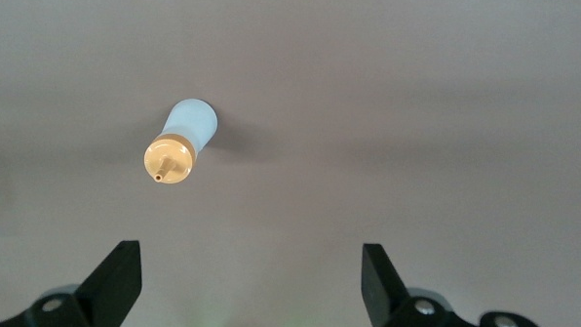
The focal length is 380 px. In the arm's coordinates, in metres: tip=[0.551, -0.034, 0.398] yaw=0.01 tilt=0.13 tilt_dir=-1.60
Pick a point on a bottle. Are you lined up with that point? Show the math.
Bottle: pixel (181, 143)
Spot straight below the gripper: (270, 87)
Offset right in the picture ≈ -0.094 m
Offset up in the picture ≈ -0.033 m
Picture right, in the arm's axes = (cos(yaw), sin(yaw)) = (cos(0.01), sin(0.01)) = (1.000, 0.010)
Picture up, in the arm's axes = (-sin(yaw), cos(yaw)) = (-0.010, 1.000)
Move = offset right × picture right + offset up × picture up = -0.094 × (1.000, 0.010) + (-0.033) × (-0.010, 1.000) = (-0.094, -0.034) m
Target = tip + move = (0.551, -0.034) + (-0.094, -0.034) = (0.457, -0.068) m
Length of the move = √((-0.094)² + (-0.034)²) = 0.100 m
Lined up (within 0.02 m)? 0.100 ≥ 0.02, so no
